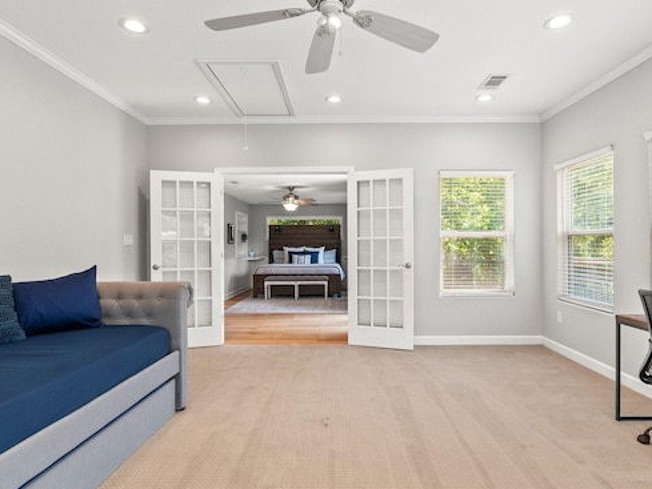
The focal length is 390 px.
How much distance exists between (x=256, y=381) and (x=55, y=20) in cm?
294

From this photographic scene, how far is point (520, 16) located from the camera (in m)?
2.51

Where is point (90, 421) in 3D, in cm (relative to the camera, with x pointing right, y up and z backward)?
(-106, -80, -178)

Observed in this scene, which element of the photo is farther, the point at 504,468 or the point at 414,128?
the point at 414,128

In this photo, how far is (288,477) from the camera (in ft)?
6.24

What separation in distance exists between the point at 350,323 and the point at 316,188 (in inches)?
178

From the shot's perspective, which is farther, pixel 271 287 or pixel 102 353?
pixel 271 287

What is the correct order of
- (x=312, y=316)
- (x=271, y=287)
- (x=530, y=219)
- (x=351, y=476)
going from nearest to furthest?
(x=351, y=476)
(x=530, y=219)
(x=312, y=316)
(x=271, y=287)

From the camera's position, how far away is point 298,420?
8.32ft

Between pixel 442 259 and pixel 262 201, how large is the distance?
665 centimetres

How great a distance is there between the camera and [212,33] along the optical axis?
9.07 feet

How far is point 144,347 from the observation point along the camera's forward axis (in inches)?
91.6

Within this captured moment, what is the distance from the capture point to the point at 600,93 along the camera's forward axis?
343cm

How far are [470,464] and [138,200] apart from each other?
4.06 meters

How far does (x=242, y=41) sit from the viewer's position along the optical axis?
2873mm

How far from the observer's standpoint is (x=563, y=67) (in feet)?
10.5

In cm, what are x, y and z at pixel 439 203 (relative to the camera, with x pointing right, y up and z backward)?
(129, 47, -443)

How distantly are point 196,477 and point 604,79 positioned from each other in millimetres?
4209

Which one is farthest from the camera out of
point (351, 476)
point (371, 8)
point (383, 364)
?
point (383, 364)

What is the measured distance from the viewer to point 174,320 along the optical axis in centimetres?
271

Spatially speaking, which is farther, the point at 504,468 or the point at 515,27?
the point at 515,27

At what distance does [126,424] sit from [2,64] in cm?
249

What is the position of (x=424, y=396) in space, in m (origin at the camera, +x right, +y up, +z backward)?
(0.74, -1.14, -2.91)
